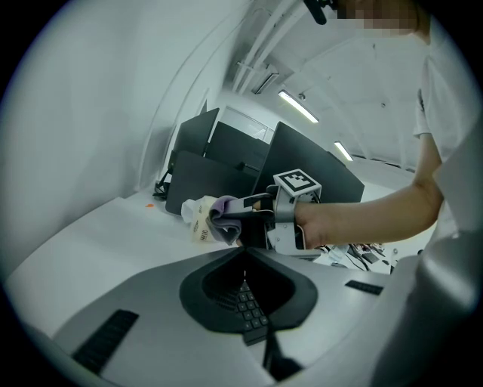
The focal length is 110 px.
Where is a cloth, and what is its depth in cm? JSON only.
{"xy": [225, 230], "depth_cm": 19.8}
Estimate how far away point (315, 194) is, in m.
0.18
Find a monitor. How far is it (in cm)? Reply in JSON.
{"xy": [292, 151], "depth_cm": 32.1}
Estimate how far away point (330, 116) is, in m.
2.53
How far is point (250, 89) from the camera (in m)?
2.26
